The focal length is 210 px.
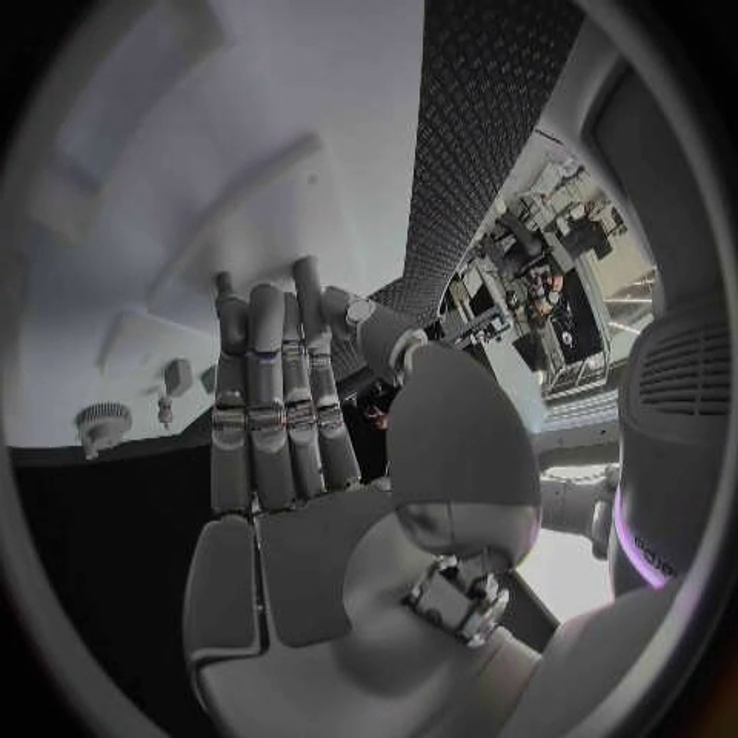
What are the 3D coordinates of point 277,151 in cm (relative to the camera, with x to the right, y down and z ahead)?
(-3.3, -6.8, 6.0)

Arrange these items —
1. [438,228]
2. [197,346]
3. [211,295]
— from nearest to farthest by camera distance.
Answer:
[211,295] → [197,346] → [438,228]

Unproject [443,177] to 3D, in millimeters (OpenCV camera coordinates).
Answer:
(59, -110, 120)

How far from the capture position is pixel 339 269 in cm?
15.2

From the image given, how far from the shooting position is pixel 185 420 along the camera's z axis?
9.07 inches

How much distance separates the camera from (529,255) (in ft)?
5.436

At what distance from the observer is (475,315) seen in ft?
4.640

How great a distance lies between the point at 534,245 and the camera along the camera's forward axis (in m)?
1.534

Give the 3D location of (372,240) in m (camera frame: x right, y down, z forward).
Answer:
(0.007, -0.075, 0.143)

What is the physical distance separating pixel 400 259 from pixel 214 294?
157mm

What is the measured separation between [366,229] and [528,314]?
301.5 centimetres

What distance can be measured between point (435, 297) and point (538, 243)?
7.195 ft

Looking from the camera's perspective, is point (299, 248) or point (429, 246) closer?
point (299, 248)

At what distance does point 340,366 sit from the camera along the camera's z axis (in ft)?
1.491

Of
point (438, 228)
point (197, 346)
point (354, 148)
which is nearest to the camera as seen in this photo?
point (354, 148)

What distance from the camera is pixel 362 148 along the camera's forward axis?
7.6 centimetres

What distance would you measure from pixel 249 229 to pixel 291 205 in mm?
22

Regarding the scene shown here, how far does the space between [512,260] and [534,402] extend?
183.4 cm

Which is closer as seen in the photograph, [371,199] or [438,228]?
[371,199]

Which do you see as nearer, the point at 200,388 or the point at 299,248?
the point at 299,248

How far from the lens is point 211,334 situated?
12.7cm

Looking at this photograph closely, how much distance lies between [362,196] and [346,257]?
4.5 cm

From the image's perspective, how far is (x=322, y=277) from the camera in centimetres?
14.7
